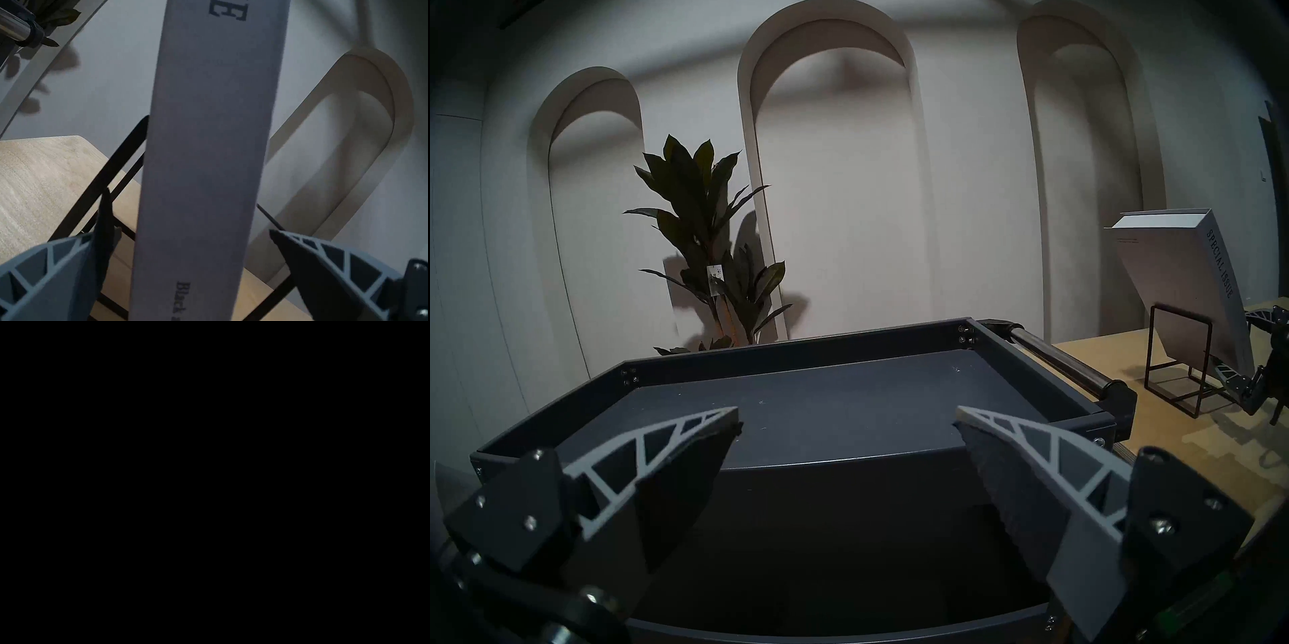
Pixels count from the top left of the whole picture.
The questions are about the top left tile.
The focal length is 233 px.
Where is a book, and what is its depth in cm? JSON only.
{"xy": [214, 128], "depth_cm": 6.8}
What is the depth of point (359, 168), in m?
1.614
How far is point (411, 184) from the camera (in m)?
1.464
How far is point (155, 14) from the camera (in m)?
1.339
